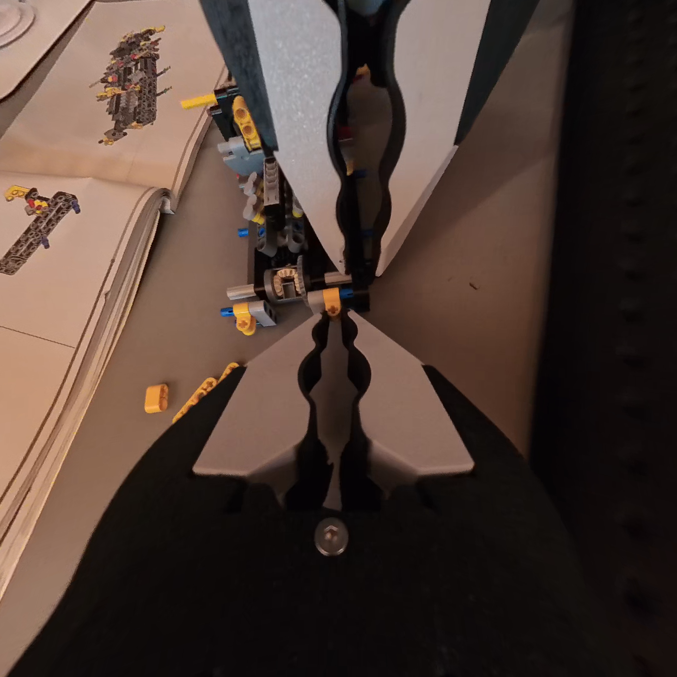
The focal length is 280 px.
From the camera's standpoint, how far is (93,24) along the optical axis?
299mm

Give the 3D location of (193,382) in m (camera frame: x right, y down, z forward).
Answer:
(-0.083, 0.025, 0.163)

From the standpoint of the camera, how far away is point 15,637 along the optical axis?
0.431 ft

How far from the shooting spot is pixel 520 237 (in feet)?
0.556

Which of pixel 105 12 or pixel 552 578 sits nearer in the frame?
pixel 552 578

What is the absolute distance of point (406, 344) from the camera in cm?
15.6

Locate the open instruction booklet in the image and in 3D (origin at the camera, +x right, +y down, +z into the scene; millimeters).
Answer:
(66,256), at (-180, -54, 188)

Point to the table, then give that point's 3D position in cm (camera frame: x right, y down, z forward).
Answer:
(458, 293), at (6.9, -2.6, 16.3)

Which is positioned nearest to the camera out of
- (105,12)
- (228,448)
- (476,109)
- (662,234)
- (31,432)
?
(228,448)

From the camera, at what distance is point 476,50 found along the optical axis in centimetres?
8.2

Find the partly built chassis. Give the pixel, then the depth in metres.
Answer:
(273,234), 0.154 metres

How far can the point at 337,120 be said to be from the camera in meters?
0.188

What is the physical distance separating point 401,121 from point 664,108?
0.184m

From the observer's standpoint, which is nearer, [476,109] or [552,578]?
[552,578]

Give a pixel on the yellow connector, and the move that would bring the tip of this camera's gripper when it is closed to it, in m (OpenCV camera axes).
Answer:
(331,302), offset (-0.003, -0.004, -0.009)

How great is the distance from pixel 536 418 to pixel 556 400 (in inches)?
0.50

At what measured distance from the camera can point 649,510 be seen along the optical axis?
10.5 cm

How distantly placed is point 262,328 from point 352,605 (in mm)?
143

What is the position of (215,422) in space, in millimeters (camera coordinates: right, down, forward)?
(-33, 22, 75)

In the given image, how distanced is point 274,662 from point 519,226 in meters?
0.210

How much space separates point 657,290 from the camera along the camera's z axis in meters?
0.130
